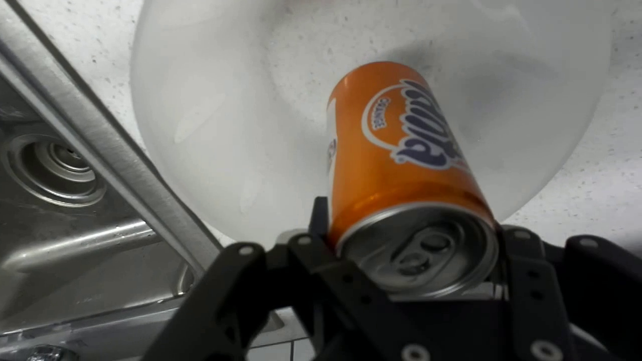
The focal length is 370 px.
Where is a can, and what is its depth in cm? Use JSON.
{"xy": [413, 223], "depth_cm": 12.1}
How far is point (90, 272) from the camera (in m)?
0.492
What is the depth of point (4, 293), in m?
0.497
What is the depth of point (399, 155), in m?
0.131
